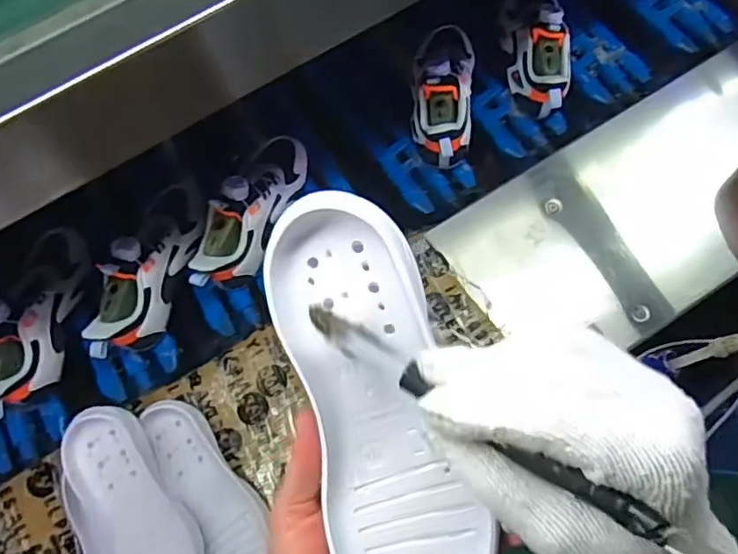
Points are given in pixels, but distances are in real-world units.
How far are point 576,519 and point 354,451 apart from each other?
12.1cm

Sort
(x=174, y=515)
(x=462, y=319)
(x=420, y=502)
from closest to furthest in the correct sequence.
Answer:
(x=420, y=502) → (x=174, y=515) → (x=462, y=319)

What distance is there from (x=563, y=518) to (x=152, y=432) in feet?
1.62

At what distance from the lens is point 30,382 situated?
65.8cm

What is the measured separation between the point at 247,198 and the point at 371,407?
41.8cm

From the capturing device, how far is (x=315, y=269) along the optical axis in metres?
0.31

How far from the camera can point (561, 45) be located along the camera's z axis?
0.70 m

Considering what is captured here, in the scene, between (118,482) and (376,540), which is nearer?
(376,540)

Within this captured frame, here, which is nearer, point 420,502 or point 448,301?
point 420,502

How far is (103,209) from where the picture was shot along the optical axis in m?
0.77

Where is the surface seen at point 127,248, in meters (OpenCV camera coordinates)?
(-0.250, -0.030, 0.642)

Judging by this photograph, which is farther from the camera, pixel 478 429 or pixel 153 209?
pixel 153 209

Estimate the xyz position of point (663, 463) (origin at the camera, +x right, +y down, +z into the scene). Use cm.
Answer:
(10.1, 6.4, 20.3)

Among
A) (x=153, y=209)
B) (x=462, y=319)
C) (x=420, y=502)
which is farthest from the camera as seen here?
(x=153, y=209)

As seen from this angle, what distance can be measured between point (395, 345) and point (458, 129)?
1.479 ft

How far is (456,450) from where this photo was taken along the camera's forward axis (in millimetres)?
238

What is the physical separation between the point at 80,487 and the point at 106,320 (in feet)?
0.54

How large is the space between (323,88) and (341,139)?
0.08 m

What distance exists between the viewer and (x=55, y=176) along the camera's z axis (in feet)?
2.25

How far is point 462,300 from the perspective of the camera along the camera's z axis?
0.66 metres

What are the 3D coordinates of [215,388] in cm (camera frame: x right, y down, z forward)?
(-16.3, 11.8, 65.3)

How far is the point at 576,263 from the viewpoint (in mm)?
1171

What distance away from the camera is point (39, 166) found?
67.7 centimetres
